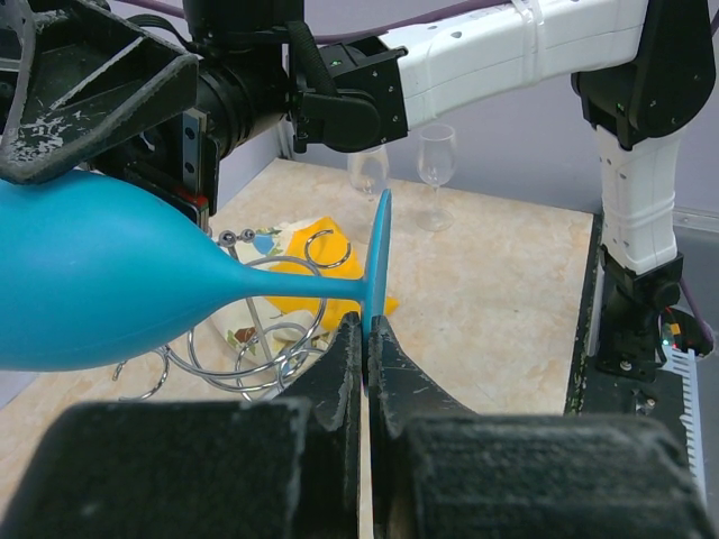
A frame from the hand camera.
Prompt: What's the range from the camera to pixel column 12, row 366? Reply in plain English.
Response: From the lens, pixel column 12, row 366 is about 149 millimeters away.

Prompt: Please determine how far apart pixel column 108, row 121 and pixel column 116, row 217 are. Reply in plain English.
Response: From pixel column 108, row 121 to pixel column 116, row 217 it is 34 millimeters.

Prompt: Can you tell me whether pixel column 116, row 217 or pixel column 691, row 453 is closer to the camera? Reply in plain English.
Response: Of pixel column 116, row 217 and pixel column 691, row 453, the shallower in depth is pixel column 116, row 217.

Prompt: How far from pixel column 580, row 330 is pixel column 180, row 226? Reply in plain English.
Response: The straight-line distance between pixel column 180, row 226 and pixel column 580, row 330 is 598 millimeters.

